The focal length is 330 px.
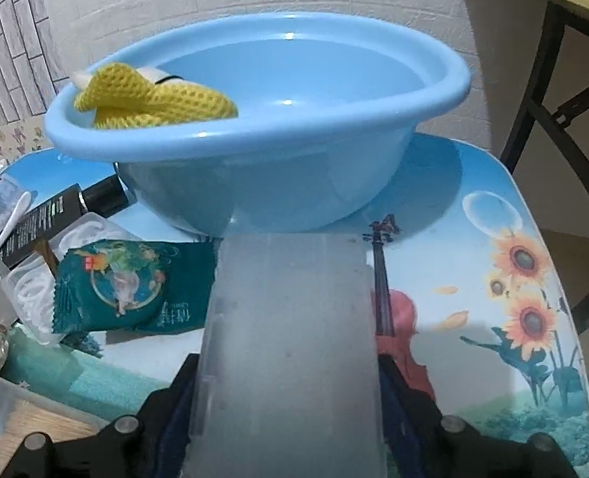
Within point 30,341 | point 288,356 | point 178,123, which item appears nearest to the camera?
point 288,356

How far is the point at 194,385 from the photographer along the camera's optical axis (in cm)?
9.4

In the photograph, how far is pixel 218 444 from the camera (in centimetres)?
8.2

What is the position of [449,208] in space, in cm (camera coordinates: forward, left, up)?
(20.9, -10.5, 2.3)

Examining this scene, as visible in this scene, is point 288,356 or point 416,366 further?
point 416,366

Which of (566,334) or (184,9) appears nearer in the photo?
(566,334)

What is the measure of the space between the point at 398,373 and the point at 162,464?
0.075m

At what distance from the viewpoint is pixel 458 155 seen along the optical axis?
255 mm

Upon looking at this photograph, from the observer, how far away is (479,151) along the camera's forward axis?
262 millimetres

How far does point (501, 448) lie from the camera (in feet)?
0.194

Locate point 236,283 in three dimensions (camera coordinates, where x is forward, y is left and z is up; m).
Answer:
(0.119, 0.021, -0.016)

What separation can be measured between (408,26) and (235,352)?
2.163 feet

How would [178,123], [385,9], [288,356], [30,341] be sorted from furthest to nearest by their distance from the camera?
[385,9]
[30,341]
[178,123]
[288,356]

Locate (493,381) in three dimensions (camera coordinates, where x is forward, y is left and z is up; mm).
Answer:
(126, -96, -65)

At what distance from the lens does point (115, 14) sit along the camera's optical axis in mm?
530

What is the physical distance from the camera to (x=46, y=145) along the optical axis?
2.683 feet

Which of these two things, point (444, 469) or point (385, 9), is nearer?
point (444, 469)

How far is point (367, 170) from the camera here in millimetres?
155

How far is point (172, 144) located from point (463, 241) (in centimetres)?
17.2

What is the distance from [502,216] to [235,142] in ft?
0.654

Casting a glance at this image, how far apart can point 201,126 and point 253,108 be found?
8.50 inches

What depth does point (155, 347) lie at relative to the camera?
14.6 cm

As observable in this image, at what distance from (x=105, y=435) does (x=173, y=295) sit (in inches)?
3.75
